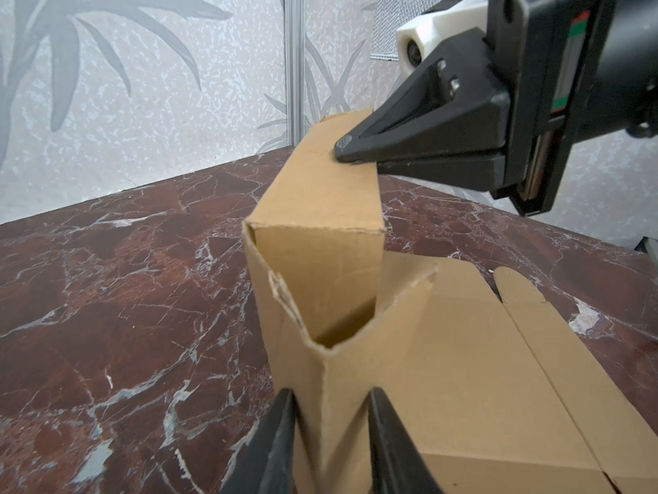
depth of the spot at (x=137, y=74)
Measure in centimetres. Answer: roughly 45.3 cm
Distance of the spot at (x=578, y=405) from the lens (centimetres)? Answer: roughly 20.2 cm
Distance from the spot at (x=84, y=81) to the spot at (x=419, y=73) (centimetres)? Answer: roughly 50.1 cm
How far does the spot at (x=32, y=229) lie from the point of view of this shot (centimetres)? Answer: roughly 35.6 cm
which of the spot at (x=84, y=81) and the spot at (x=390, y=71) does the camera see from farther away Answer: the spot at (x=390, y=71)
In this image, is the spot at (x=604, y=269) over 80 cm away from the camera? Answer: no
